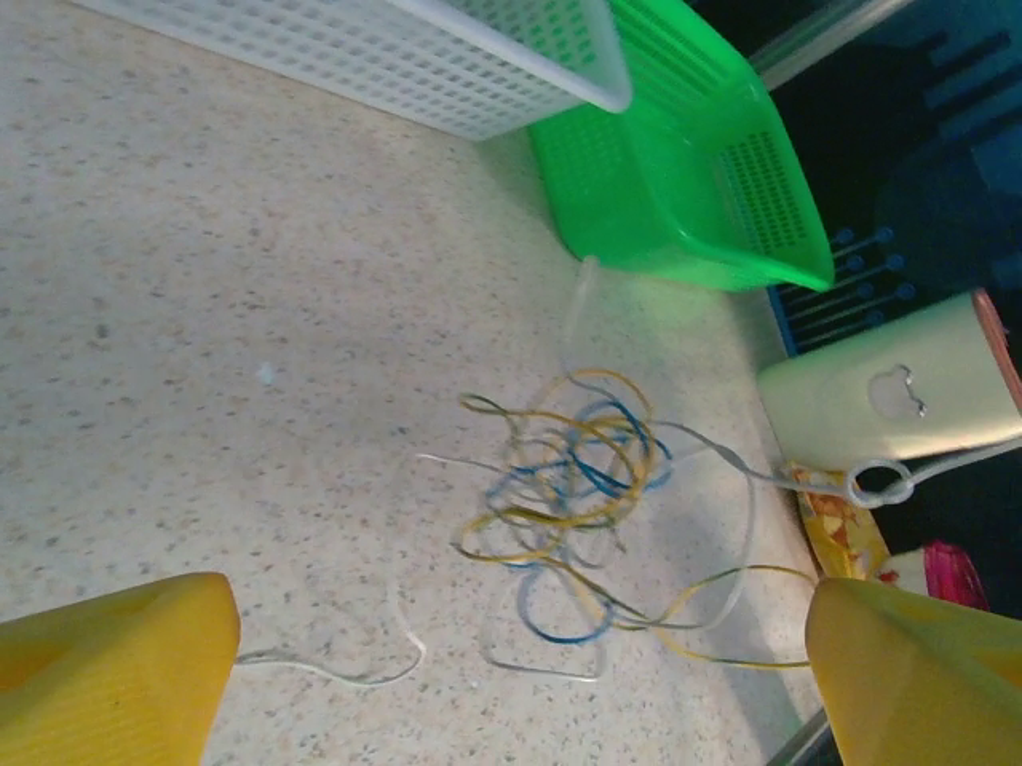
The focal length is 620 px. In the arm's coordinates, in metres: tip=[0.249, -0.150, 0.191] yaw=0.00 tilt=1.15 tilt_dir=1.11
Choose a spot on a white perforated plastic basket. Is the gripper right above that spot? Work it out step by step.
White perforated plastic basket: pixel (476, 71)
Going straight down, the gripper lands at: (144, 659)
Offset right in the image ≈ 0.062 m
Offset up in the image ≈ 0.285 m
Image right, in the arm's axes = (cos(yaw), sin(yaw)) = (cos(0.00), sin(0.00)) = (1.000, 0.000)
Image up, in the arm's axes = (-sin(yaw), cos(yaw)) = (0.000, 1.000)
Move = offset right × image right + offset up × image up = 0.062 × (1.000, 0.000) + 0.285 × (0.000, 1.000) = (0.062, 0.285) m
Target = tip + move = (0.249, -0.150) + (0.062, 0.285) = (0.311, 0.135) m
Distance to move = √(0.062² + 0.285²) = 0.292 m
Lined up (within 0.02 m)? 0.292 ≥ 0.02, so no
